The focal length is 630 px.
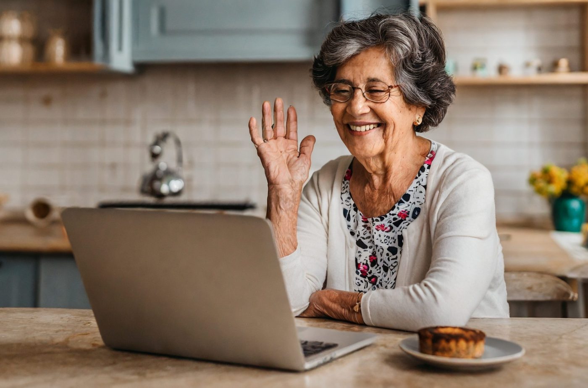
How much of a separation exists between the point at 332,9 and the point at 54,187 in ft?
5.59

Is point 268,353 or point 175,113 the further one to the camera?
point 175,113

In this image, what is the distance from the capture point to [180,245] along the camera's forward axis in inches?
33.1

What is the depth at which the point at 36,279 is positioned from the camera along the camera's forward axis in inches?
102

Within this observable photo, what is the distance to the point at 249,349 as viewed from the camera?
86 cm

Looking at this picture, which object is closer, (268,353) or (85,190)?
(268,353)

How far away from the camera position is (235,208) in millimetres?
2910

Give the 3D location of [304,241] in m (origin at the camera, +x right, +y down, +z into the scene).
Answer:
(0.03, 0.12, 1.56)

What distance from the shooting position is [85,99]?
3.24 m

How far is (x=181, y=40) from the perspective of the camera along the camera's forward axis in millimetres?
2809

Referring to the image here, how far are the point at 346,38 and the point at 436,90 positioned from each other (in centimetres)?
26

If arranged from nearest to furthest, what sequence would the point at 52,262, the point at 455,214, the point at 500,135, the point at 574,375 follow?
the point at 574,375
the point at 455,214
the point at 52,262
the point at 500,135

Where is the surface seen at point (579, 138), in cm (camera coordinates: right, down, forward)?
(135, -26, 297)

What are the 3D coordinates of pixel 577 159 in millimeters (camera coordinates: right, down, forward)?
(1342, -162, 2977)

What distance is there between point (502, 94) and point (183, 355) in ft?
8.18

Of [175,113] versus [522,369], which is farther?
[175,113]

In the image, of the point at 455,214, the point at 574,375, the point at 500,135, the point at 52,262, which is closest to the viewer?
the point at 574,375

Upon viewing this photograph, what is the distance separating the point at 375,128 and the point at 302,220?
297 millimetres

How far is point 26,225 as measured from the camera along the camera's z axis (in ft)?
9.96

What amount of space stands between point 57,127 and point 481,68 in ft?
6.99

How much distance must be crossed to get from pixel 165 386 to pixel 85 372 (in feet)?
0.44

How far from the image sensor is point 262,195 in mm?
3152

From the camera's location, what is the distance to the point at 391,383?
798 millimetres
